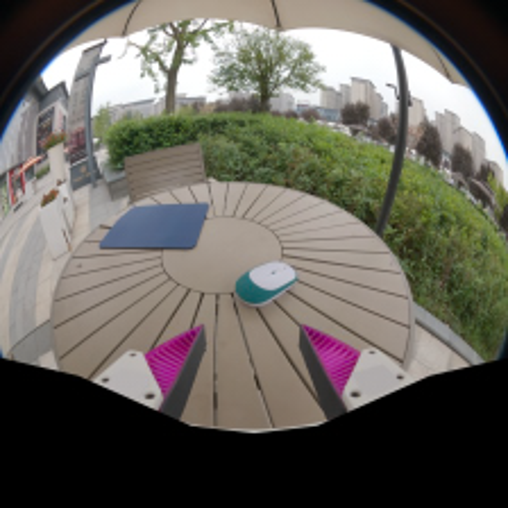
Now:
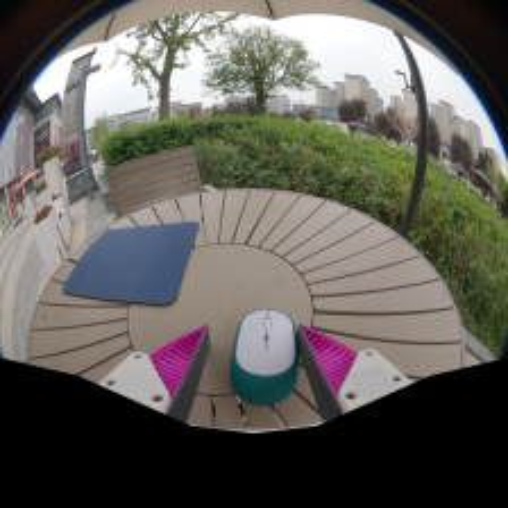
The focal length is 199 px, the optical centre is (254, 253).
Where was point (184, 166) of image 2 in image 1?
[192, 161]
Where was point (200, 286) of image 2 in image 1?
[211, 240]
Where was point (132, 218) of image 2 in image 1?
[155, 199]
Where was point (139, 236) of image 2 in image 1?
[163, 211]
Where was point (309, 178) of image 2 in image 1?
[303, 177]
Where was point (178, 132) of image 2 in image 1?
[182, 126]
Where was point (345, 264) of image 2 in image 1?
[310, 234]
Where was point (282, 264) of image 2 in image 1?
[265, 230]
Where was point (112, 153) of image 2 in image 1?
[118, 143]
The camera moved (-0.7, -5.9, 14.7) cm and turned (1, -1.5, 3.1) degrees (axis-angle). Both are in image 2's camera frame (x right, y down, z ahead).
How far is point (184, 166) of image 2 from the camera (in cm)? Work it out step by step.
In image 1: (192, 161)
Lens distortion: too large to triangulate
Depth ≈ 90.3 cm
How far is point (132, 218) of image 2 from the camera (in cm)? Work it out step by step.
In image 1: (155, 199)
Lens distortion: too large to triangulate
Depth ≈ 42.7 cm
